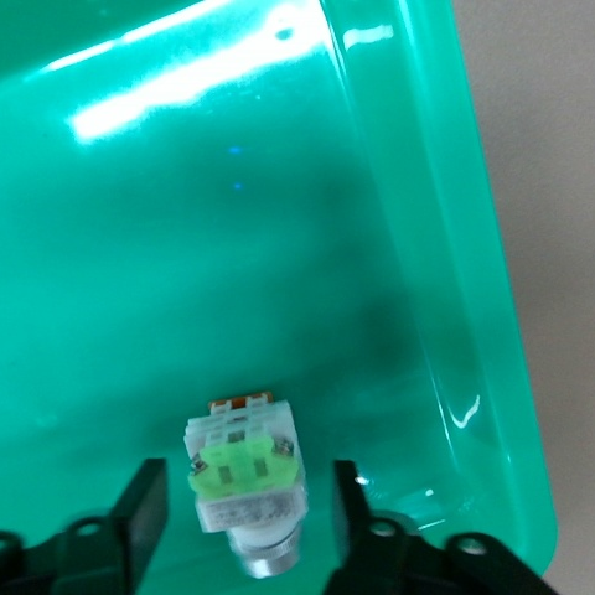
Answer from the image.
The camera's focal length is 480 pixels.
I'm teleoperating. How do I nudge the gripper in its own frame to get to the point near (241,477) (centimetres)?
left by 0.2, up by 0.6, back by 0.7
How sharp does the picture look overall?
Slightly blurry.
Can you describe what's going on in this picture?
A glossy green plastic tray with a rounded corner sits on a plain grey surface. Near the bottom of the view, a small white and lime-green component with a silvery round end lies between two black gripper fingers. The rest of the visible tray looks empty apart from reflections.
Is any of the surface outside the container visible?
Yes, along the right side.
